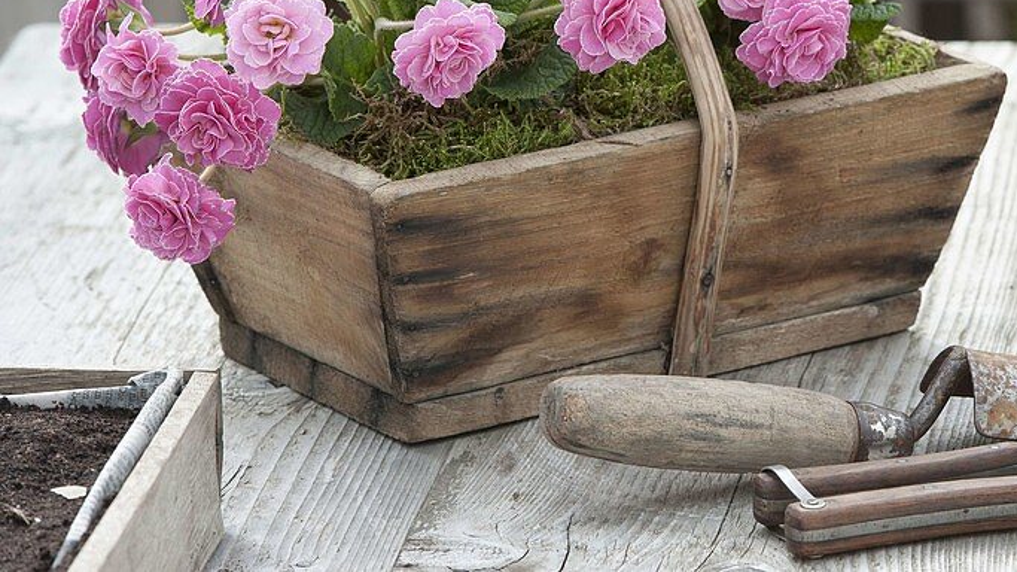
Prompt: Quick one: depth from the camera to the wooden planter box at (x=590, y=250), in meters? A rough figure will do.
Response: 1.12

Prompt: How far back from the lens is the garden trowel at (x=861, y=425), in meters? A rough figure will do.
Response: 1.08

